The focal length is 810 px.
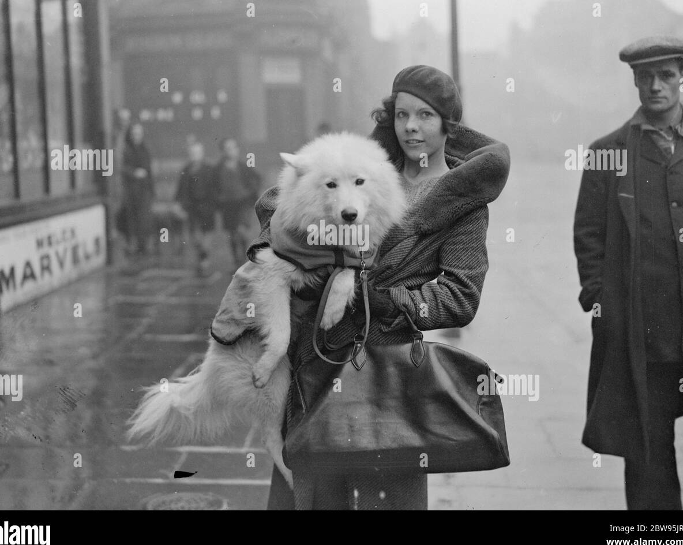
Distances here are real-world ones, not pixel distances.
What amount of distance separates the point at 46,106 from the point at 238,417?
789 centimetres

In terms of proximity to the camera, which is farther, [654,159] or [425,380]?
[654,159]

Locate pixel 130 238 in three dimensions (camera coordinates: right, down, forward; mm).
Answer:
(-3000, -479, 11498)

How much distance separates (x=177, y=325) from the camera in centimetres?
778

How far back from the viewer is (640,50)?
12.0 feet

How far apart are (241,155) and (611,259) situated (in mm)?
8018

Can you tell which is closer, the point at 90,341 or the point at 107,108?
the point at 90,341

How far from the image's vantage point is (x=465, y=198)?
9.18ft

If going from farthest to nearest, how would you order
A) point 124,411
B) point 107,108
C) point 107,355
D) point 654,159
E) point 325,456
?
point 107,108 > point 107,355 > point 124,411 > point 654,159 > point 325,456

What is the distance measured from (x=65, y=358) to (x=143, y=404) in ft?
11.2

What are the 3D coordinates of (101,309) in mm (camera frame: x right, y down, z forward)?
(-2498, 387, 8432)

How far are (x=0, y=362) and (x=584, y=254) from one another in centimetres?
328

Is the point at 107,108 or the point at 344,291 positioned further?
the point at 107,108

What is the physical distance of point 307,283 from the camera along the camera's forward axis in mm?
2864

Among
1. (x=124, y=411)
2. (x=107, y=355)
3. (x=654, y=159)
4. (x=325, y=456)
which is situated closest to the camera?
(x=325, y=456)

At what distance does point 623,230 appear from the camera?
377 cm

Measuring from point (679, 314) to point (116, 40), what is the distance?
9.71 meters

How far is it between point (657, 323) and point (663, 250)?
0.33m

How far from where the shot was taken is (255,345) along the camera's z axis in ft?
9.72

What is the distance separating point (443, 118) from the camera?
2893 millimetres

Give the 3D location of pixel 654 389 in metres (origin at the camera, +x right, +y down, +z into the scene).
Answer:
(1.43, 0.54, 3.73)

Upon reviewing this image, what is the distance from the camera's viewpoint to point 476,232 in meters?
2.85

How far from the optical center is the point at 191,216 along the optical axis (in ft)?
26.0
